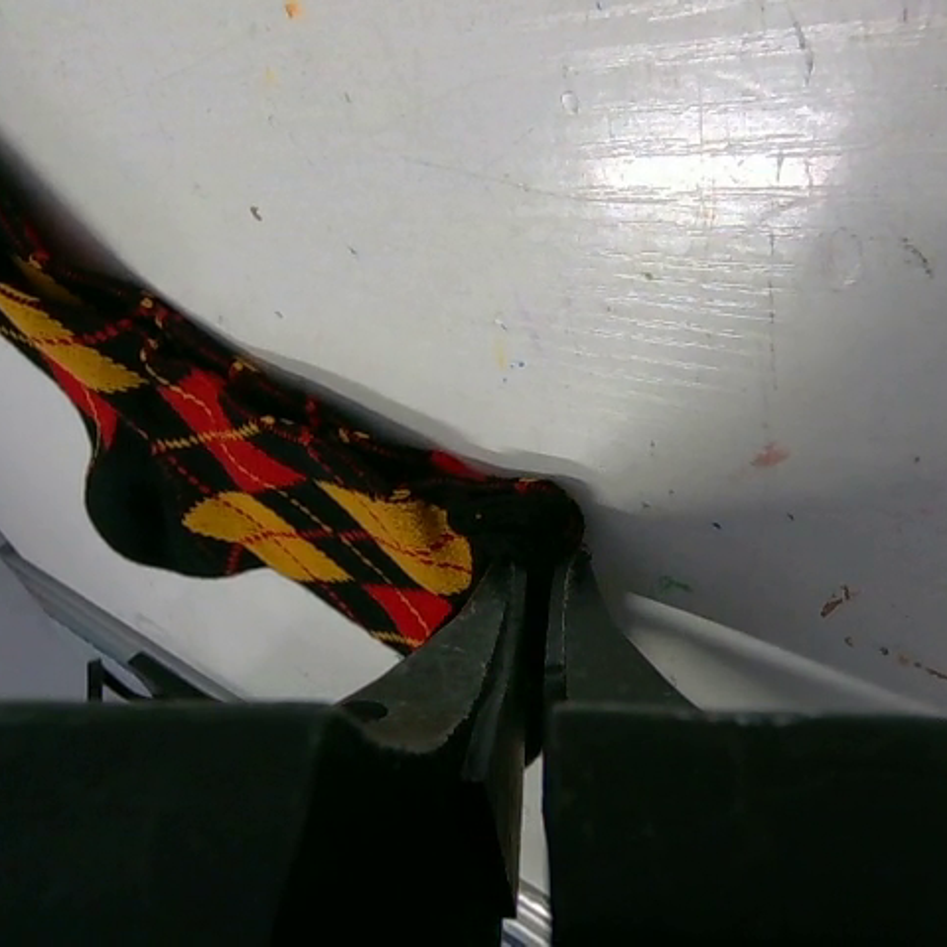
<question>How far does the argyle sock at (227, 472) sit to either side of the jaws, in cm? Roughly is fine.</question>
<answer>left: 8 cm</answer>
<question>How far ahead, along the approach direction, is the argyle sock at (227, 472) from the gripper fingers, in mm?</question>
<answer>about 45 mm</answer>
